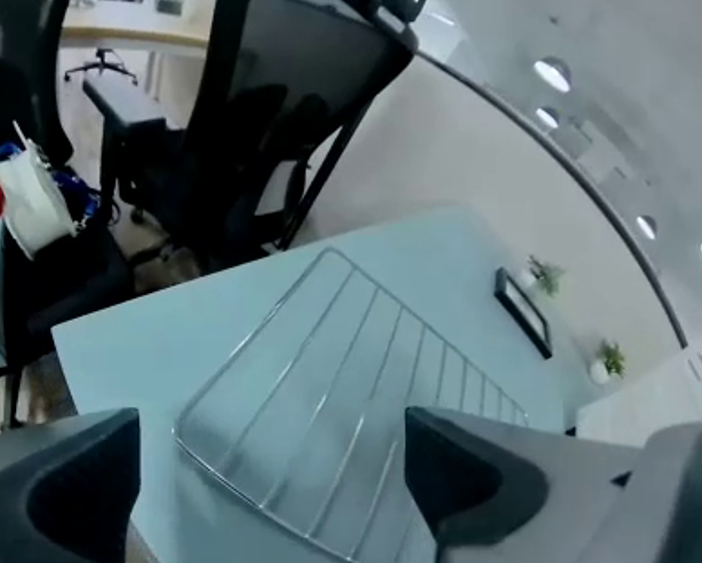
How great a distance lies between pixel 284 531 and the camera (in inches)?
4.60

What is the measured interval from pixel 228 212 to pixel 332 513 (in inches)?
23.28

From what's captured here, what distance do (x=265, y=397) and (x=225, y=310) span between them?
66 millimetres

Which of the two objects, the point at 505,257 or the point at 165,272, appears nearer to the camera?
the point at 505,257

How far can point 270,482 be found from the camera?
0.422 ft

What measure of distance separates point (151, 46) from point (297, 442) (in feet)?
3.478

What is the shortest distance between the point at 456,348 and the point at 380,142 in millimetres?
686

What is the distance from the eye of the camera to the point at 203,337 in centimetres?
15.5

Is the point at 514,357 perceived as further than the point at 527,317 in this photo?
No

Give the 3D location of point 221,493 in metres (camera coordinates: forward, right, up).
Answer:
(0.111, -0.061, -0.113)

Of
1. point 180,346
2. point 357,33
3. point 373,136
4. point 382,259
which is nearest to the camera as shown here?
point 180,346

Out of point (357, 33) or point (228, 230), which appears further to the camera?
point (228, 230)

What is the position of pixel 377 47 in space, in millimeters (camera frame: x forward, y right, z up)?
(483, 82, 483)

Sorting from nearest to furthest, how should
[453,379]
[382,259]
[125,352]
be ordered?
[125,352] → [453,379] → [382,259]

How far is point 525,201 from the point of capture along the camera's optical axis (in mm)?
638

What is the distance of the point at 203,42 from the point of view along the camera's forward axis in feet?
2.029

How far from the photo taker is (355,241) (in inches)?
12.41

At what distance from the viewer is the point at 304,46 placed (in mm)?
378

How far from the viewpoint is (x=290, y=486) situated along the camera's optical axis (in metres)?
0.134

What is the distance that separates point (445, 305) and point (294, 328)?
21.6 centimetres

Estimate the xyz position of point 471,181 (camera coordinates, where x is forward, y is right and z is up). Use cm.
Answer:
(69.4, 31.8, 25.2)

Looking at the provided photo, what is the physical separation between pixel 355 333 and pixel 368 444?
8.7 cm

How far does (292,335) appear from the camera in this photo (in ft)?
0.640
